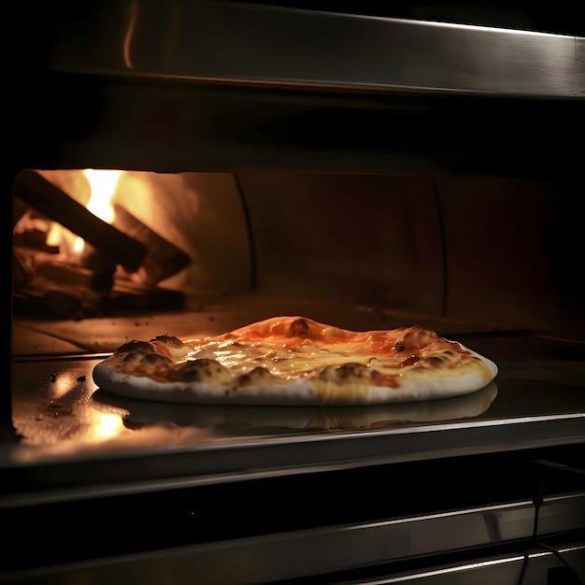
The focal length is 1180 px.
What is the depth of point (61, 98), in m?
0.867
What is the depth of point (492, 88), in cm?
91.7
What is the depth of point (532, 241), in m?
1.318
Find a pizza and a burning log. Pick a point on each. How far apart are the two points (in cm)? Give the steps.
Pizza: at (294, 366), depth ≈ 96.3 cm
Burning log: at (78, 220), depth ≈ 115.8 cm
Difference across the image ≈ 24.9 cm
Depth difference = 115.8 − 96.3 = 19.5 cm
Total distance = √(difference across the image² + depth difference²) = √(24.9² + 19.5²) = 31.6 cm
